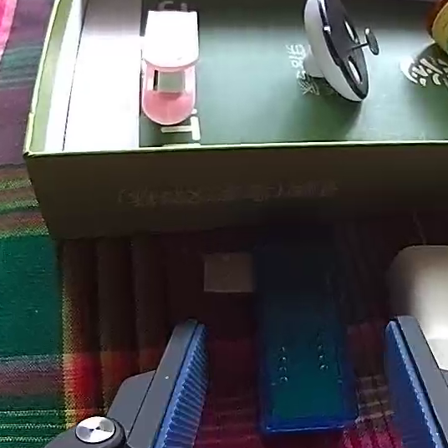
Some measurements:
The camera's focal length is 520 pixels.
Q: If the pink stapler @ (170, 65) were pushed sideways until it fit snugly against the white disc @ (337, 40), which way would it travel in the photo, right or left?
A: right
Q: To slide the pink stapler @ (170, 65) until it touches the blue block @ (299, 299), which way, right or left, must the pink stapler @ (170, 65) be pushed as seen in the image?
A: right
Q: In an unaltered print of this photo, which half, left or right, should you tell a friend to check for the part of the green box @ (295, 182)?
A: right
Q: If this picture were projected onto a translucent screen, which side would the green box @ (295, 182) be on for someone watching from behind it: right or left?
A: left
